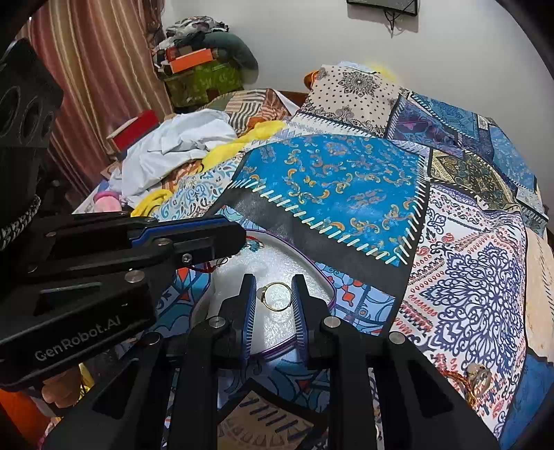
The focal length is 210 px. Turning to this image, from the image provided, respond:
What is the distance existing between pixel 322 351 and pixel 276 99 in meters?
0.96

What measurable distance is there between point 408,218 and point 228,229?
18.6 centimetres

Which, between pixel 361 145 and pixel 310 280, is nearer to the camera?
pixel 310 280

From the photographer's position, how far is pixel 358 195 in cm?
21.8

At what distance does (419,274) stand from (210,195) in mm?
253

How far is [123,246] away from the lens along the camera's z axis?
101 mm

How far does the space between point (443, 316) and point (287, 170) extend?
211 mm

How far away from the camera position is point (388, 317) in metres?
0.14

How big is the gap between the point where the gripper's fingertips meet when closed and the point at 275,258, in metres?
0.03

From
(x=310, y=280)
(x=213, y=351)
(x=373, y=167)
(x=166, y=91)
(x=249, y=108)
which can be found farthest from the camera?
(x=166, y=91)

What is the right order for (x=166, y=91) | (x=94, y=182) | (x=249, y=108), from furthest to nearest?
1. (x=166, y=91)
2. (x=94, y=182)
3. (x=249, y=108)

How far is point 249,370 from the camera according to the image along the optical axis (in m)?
0.13

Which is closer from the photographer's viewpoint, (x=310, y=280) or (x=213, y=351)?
(x=213, y=351)

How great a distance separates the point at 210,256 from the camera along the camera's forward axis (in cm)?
9.7

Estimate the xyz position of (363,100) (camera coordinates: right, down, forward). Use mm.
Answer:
(222, -307, 408)

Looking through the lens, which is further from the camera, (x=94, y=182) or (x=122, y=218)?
(x=94, y=182)

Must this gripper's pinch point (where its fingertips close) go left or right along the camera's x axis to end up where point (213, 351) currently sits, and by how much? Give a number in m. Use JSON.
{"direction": "left", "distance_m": 0.021}

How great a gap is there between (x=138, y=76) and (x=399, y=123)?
5.645ft

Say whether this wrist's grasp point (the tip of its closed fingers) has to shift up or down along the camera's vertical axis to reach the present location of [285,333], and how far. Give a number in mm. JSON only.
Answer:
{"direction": "down", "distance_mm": 23}

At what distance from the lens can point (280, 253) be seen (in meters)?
0.16

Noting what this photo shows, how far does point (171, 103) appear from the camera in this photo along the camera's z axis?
1371mm

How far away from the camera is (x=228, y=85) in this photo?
1312mm

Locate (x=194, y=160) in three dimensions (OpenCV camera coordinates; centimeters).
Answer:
(-22.1, -20.1, 57.7)

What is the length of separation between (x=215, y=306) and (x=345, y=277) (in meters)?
0.11

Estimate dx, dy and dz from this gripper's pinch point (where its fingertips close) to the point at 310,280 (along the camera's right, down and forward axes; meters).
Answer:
(0.026, -0.002, 0.011)

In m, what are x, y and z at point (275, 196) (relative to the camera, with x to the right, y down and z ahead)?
(0.006, -0.034, 0.221)

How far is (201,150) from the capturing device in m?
0.60
